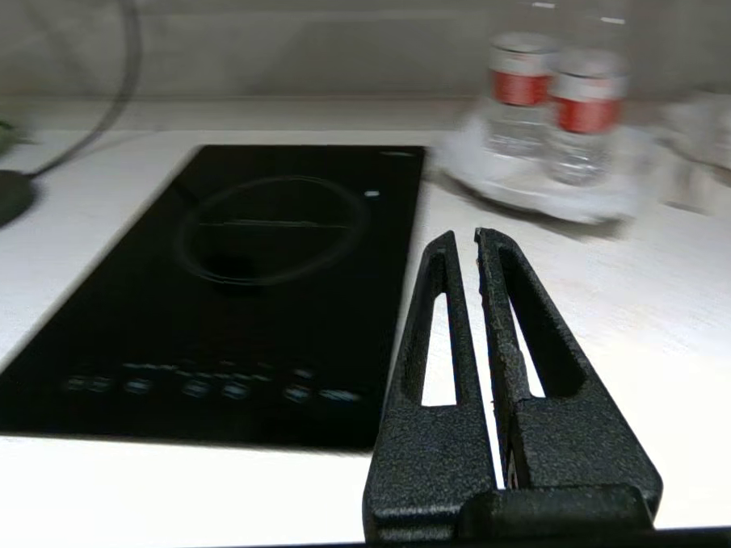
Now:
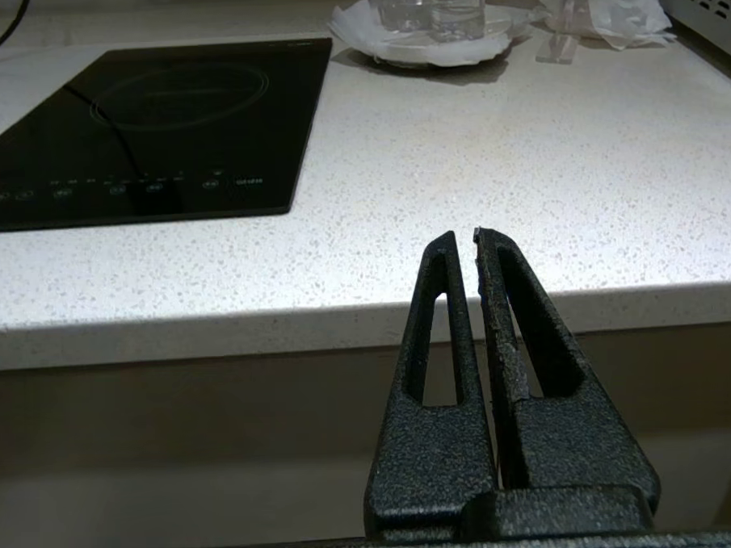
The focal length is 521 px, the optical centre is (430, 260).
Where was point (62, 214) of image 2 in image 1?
[134, 423]
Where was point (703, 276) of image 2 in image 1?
out of view
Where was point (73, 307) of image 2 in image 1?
out of view
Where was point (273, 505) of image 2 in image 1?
out of view
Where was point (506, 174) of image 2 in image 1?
[638, 416]
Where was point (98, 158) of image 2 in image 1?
[178, 327]
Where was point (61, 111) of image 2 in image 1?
[146, 241]
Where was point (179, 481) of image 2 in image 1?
out of view
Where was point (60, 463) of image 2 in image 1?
out of view
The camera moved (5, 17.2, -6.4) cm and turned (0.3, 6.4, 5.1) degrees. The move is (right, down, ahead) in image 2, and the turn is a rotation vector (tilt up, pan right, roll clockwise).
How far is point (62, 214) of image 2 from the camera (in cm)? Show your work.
Same point in image 1: (134, 423)
Lens distortion: small
Without the rotation = (134, 423) rotated by (-0.3, -6.4, -5.1) degrees = (68, 468)
Parallax in y = 468 - 214 = 254 px
Pixels from centre = 468 - 260 = 208 px
Depth = (focal length × move down - pixels from centre × move ahead) / parallax = (521 × 17.2 - 208 × (-6.4)) / 254 = (8961.2 - (-1331.2)) / 254 = 10292.4 / 254 = 40.5 cm
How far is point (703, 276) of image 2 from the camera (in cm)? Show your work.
Same point in image 1: out of view, so can't triangulate
Estimated depth ≈ 33.5 cm
